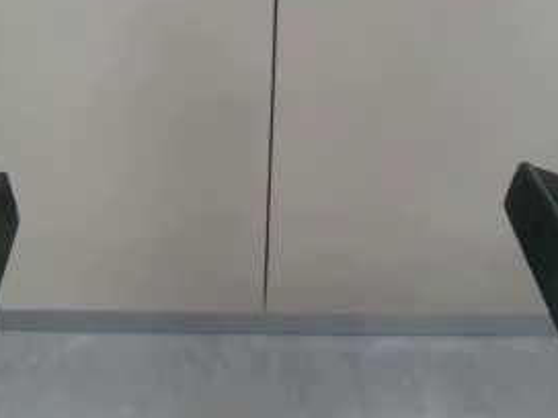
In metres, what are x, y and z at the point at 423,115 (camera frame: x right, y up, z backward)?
(0.123, 0.081, -0.595)

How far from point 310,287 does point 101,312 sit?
27.7cm

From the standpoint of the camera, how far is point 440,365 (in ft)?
2.773

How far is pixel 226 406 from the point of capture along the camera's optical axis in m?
0.787

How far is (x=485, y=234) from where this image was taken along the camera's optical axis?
0.698 metres

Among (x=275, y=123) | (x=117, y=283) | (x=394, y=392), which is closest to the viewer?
(x=275, y=123)

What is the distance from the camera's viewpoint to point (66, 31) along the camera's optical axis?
519 millimetres

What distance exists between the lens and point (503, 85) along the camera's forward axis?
57.7 cm

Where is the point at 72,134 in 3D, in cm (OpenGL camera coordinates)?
(-19.0, 6.8, -58.6)

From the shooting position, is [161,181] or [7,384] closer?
[161,181]

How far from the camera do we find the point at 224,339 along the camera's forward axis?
85.6 cm

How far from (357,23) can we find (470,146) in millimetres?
168

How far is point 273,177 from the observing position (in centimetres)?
63.2

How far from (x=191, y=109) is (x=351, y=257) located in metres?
0.249

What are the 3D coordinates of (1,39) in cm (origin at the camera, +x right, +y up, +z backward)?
(-22.9, 13.9, -51.9)

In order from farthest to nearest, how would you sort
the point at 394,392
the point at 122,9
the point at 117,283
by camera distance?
the point at 394,392
the point at 117,283
the point at 122,9

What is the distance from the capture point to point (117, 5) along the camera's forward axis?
507 mm

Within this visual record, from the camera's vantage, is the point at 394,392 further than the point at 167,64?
Yes

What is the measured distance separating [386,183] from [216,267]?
0.204m

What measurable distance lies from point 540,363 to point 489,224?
27.3cm

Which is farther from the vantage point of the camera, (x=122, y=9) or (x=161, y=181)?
(x=161, y=181)

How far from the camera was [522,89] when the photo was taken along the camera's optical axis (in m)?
0.581

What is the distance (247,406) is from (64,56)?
467mm
